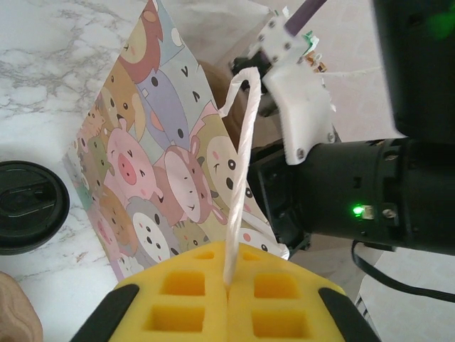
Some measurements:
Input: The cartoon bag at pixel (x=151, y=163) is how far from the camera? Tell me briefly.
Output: Somewhere near 7.8 inches.
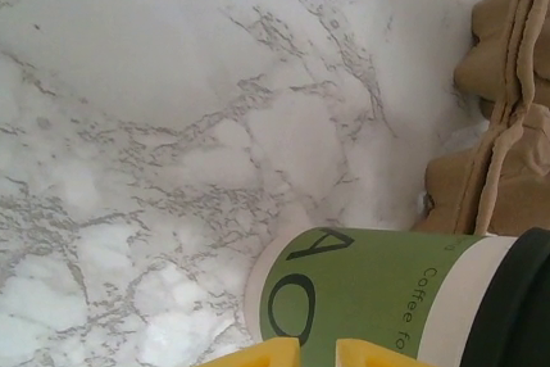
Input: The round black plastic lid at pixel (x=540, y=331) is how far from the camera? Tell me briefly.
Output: Somewhere near 5.1 inches.
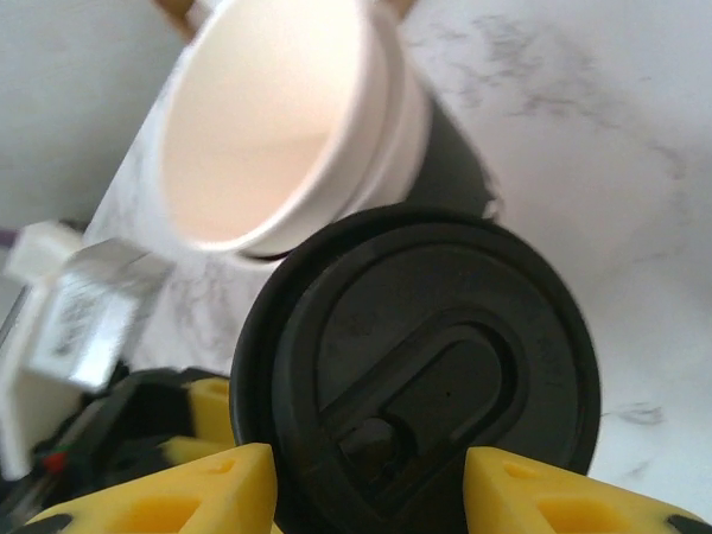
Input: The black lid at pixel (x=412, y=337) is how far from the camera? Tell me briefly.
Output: Somewhere near 4.0 inches.
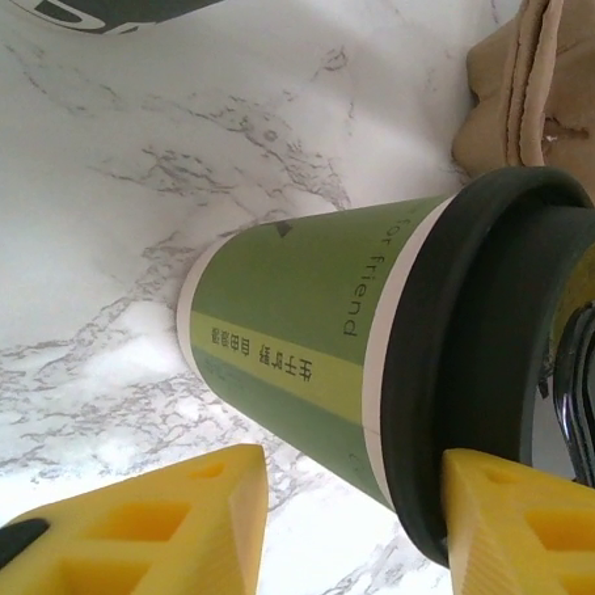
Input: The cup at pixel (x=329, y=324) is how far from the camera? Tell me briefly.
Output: Somewhere near 4.1 inches.
